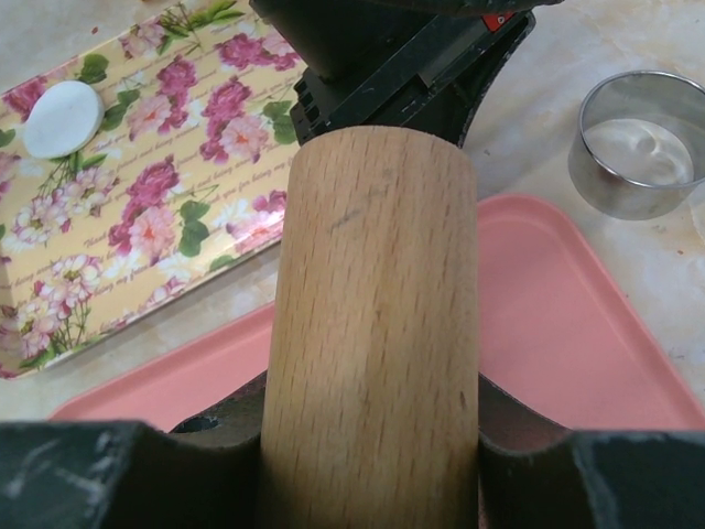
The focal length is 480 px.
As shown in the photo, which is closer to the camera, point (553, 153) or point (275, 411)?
point (275, 411)

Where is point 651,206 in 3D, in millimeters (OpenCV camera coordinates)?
(151, -29, 228)

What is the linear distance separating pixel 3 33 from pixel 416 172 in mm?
473

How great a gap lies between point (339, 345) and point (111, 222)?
28.1cm

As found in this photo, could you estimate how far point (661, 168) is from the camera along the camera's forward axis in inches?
9.74

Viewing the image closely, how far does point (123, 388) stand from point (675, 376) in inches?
10.92

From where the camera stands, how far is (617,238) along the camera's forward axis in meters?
0.239

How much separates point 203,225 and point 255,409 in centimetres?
22.2

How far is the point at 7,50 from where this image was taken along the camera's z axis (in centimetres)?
39.9

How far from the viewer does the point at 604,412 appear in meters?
0.210

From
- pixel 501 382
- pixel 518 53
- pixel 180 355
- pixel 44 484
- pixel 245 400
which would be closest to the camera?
pixel 44 484

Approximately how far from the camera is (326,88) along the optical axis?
0.621ft

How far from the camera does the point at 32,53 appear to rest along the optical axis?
0.392 metres

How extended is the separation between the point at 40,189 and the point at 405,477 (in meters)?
0.350

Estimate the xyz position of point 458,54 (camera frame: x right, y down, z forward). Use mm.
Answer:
(39, -76, 169)

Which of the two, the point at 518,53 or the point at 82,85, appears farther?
the point at 82,85

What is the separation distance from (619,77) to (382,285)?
0.231 metres

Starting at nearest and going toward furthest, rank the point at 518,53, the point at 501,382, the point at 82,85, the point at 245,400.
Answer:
the point at 245,400, the point at 501,382, the point at 518,53, the point at 82,85

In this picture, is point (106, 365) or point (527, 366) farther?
point (106, 365)

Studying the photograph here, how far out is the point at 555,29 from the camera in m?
0.295

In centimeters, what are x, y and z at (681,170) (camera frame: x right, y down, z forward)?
(17.9, -5.1, 24.5)

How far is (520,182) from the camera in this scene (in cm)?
26.3

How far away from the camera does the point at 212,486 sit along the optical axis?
0.051 metres
